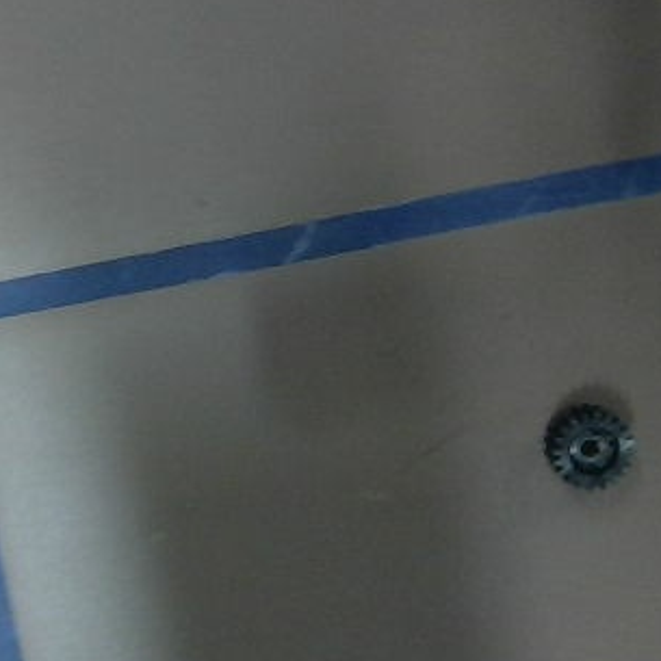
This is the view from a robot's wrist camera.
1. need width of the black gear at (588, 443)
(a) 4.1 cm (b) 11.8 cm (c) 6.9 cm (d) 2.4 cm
(d)
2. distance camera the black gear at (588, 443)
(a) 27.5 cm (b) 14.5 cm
(a)
